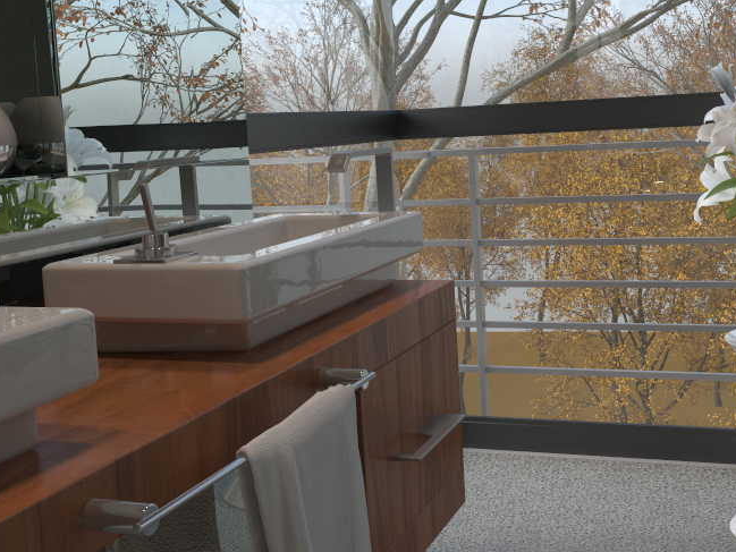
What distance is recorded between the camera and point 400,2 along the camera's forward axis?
18.2 ft

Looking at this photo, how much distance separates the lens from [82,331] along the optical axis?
113 centimetres

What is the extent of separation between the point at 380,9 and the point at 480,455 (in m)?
11.9

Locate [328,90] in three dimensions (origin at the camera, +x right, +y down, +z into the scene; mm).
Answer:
(-1534, -7195, 38713)

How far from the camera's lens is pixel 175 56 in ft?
6.41

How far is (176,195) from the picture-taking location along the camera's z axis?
200 centimetres

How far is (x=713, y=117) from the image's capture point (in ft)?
7.60

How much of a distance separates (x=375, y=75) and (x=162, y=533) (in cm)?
1392

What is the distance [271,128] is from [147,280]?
96 cm

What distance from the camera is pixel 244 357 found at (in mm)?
1523

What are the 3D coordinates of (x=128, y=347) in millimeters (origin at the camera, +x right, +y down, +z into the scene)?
(-369, 109, 1602)

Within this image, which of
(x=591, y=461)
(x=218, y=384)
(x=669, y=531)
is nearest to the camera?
(x=218, y=384)

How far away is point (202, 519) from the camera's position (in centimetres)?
133

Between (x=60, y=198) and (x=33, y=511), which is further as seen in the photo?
(x=60, y=198)

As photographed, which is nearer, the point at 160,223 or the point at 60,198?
the point at 60,198

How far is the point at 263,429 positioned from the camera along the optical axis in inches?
54.2

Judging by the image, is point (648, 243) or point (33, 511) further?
point (648, 243)

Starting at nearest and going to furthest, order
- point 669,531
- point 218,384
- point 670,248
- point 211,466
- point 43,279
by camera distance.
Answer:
point 211,466 → point 218,384 → point 43,279 → point 669,531 → point 670,248

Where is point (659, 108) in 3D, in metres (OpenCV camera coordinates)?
(0.84, -0.48, 2.82)

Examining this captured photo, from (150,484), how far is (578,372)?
619 cm

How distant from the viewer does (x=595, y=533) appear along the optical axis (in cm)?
252

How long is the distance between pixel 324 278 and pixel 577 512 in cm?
131

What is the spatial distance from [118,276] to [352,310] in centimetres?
48
